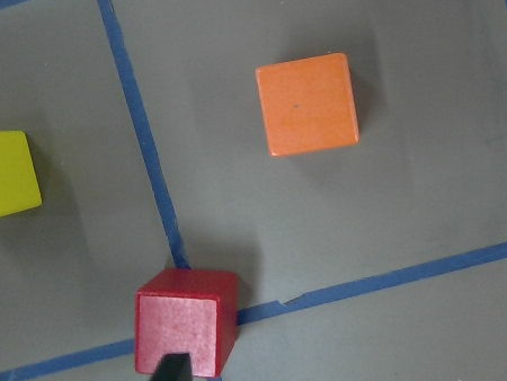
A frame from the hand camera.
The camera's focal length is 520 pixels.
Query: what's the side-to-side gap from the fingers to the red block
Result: 8.1 cm left.
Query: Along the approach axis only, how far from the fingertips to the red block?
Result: Around 12.9 cm.
